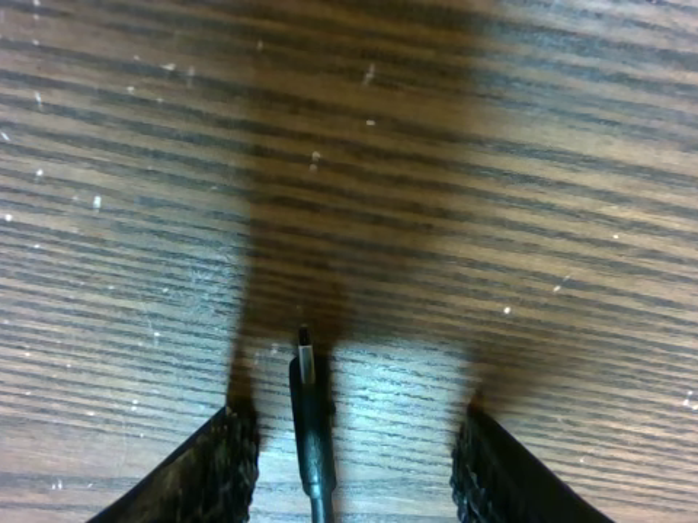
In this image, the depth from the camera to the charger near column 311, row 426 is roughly 4 in.
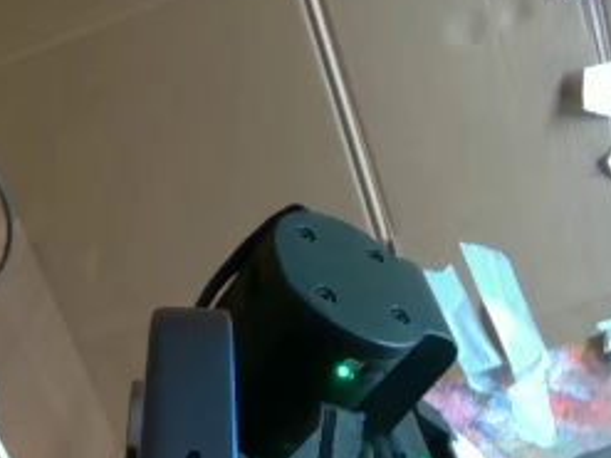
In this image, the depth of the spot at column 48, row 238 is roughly 40 in.
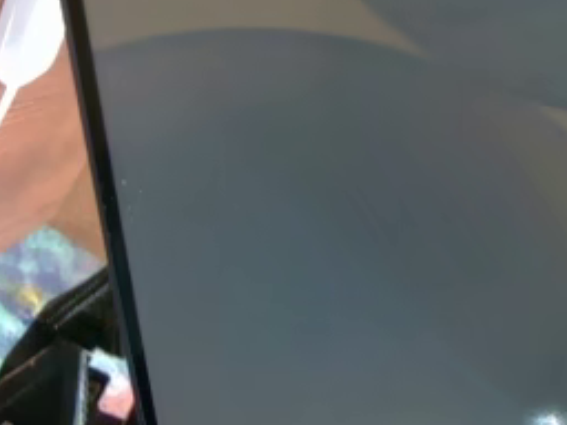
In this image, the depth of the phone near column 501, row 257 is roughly 3 in.
